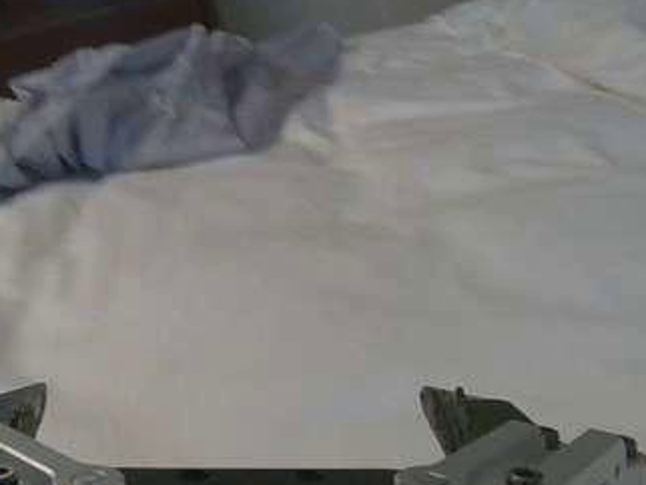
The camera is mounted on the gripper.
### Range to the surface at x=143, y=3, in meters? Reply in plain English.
The z-distance from the camera to the surface at x=143, y=3 is 2.767 m.

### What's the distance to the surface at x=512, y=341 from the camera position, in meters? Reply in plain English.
The distance between the lens and the surface at x=512, y=341 is 0.456 m.

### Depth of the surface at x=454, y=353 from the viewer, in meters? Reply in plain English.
The surface at x=454, y=353 is at a depth of 0.456 m.

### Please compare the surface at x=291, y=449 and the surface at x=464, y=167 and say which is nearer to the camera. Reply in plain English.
Looking at the surface at x=291, y=449 and the surface at x=464, y=167, the camera sits closer to the surface at x=291, y=449.

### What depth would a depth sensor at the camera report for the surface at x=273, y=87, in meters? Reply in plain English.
Looking through the camera, the surface at x=273, y=87 is about 1.060 m away.

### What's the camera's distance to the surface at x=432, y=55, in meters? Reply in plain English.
The picture puts the surface at x=432, y=55 at a depth of 1.215 m.

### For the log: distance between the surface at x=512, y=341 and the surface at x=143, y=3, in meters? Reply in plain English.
The segment joining the surface at x=512, y=341 and the surface at x=143, y=3 has a length of 2.599 m.

